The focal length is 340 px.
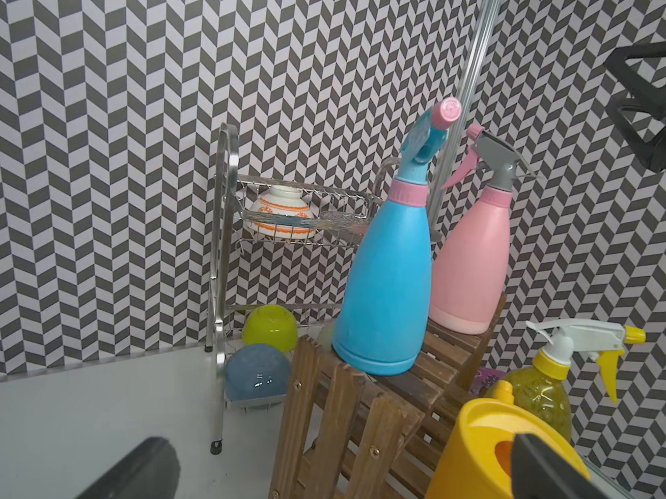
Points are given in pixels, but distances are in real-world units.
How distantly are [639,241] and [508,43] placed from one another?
0.45 m

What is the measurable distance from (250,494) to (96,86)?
1.863 feet

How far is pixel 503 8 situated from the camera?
76.4 cm

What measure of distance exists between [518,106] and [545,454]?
0.83 meters

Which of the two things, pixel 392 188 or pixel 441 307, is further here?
pixel 441 307

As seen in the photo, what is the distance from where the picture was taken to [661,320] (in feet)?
1.95

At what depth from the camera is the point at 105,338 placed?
1.962 ft

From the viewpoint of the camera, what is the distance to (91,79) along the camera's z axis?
1.505 ft

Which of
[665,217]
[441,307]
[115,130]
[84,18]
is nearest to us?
[441,307]

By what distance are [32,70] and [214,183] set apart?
280mm

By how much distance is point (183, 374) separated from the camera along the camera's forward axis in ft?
1.99

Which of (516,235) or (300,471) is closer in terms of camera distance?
(300,471)

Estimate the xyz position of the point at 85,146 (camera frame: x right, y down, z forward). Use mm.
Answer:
(-367, -142, 482)

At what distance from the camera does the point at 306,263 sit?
80.4 cm

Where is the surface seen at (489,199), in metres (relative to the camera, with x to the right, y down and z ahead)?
(0.161, -0.049, 0.367)

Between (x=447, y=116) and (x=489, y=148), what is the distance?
0.18 metres

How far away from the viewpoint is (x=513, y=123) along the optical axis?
0.77m

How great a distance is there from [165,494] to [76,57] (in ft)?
1.83

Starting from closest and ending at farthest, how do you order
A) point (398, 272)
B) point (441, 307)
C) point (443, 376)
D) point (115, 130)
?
point (398, 272), point (443, 376), point (441, 307), point (115, 130)

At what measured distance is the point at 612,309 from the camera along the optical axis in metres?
0.65

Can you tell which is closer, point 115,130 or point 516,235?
point 115,130

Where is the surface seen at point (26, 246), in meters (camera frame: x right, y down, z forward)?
(-0.462, -0.003, 0.484)

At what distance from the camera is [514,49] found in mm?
753
